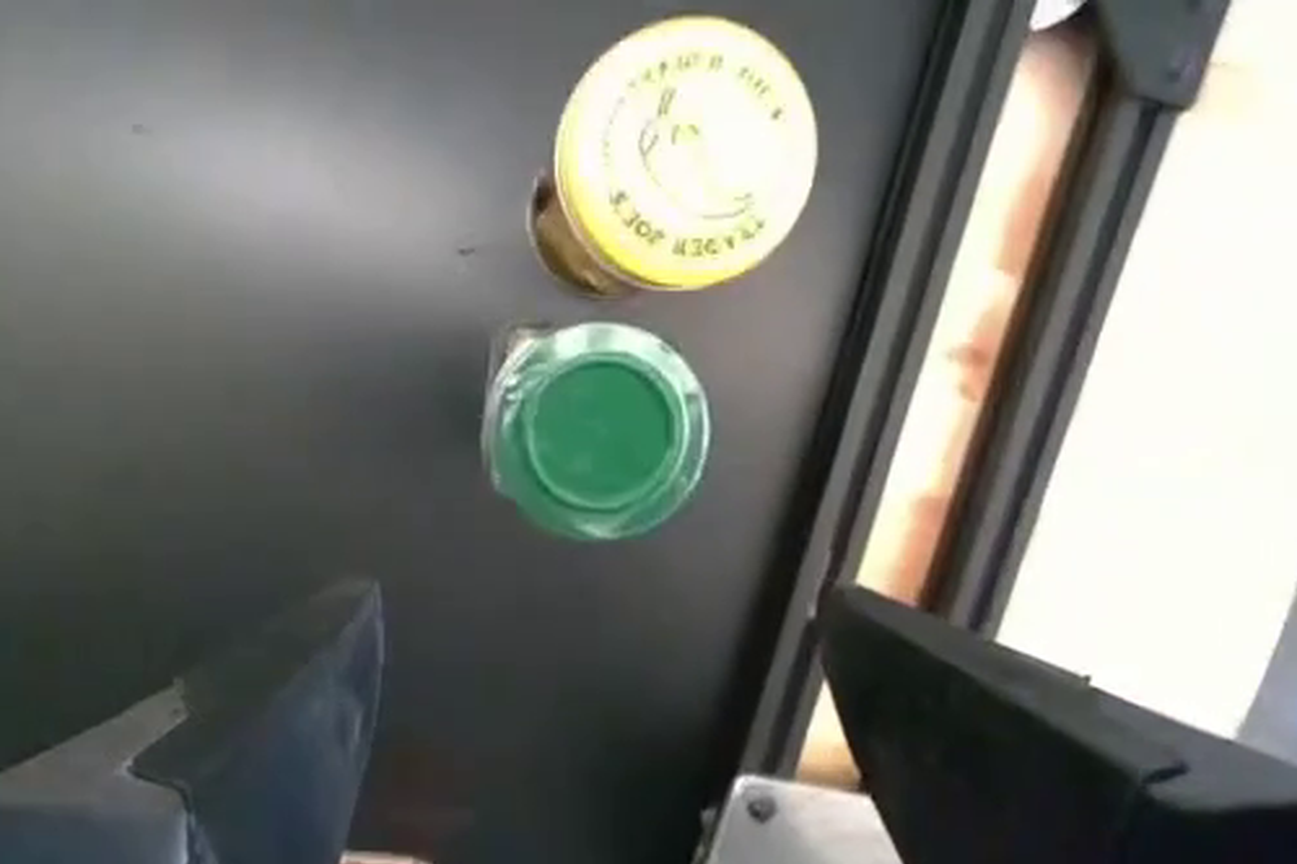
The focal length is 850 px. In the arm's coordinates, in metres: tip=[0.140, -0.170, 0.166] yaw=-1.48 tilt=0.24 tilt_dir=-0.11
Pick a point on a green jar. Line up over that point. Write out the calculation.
Green jar: at (592, 434)
Going straight down, the gripper lands at: (561, 519)
Offset right in the picture ≈ 0.007 m
Offset up in the picture ≈ 0.018 m
Picture right, in the arm's axes = (cos(yaw), sin(yaw)) = (cos(-1.48), sin(-1.48)) = (0.091, -0.996)
Picture up, in the arm's axes = (-sin(yaw), cos(yaw)) = (0.996, 0.091)
Move = offset right × picture right + offset up × picture up = 0.007 × (0.091, -0.996) + 0.018 × (0.996, 0.091) = (0.019, -0.005) m
Goal = tip + move = (0.140, -0.170) + (0.019, -0.005) = (0.159, -0.175) m
Distance to move = √(0.019² + (-0.005)²) = 0.01965 m
Already lined up (within 0.02 m)? 0.01965 < 0.02, so yes
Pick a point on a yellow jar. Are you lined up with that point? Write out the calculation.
Yellow jar: at (680, 156)
Going straight down, the gripper lands at: (561, 519)
Offset right in the picture ≈ 0.024 m
Offset up in the picture ≈ 0.073 m
Picture right, in the arm's axes = (cos(yaw), sin(yaw)) = (cos(-1.48), sin(-1.48)) = (0.091, -0.996)
Picture up, in the arm's axes = (-sin(yaw), cos(yaw)) = (0.996, 0.091)
Move = offset right × picture right + offset up × picture up = 0.024 × (0.091, -0.996) + 0.073 × (0.996, 0.091) = (0.075, -0.017) m
Goal = tip + move = (0.140, -0.170) + (0.075, -0.017) = (0.215, -0.187) m
Distance to move = √(0.075² + (-0.017)²) = 0.077 m
Lined up (within 0.02 m)? 0.077 ≥ 0.02, so no
